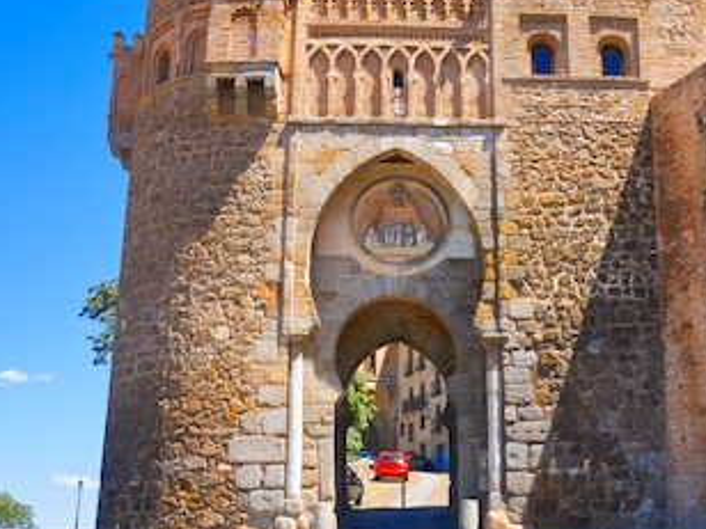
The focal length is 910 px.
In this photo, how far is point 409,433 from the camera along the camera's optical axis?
46.1 meters

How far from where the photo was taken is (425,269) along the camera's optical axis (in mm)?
13552

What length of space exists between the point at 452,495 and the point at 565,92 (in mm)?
6823

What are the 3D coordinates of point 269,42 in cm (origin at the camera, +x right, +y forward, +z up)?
(-119, 1338, 322)

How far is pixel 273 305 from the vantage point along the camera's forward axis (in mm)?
13090

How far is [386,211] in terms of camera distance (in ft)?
45.4

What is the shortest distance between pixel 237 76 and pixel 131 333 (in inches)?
155

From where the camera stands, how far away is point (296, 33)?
14059mm

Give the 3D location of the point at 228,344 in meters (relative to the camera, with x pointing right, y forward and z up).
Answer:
(-1.67, 12.92, -1.08)

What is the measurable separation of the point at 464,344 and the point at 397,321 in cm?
191

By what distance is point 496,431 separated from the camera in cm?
1263

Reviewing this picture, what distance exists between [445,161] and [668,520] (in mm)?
6001

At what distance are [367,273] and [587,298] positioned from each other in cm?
326

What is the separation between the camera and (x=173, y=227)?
1353cm

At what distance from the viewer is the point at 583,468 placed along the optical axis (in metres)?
12.5

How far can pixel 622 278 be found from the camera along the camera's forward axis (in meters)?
13.1

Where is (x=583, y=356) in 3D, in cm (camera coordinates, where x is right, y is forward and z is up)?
(329, 1280, -132)

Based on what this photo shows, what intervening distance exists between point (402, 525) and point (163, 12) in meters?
9.05
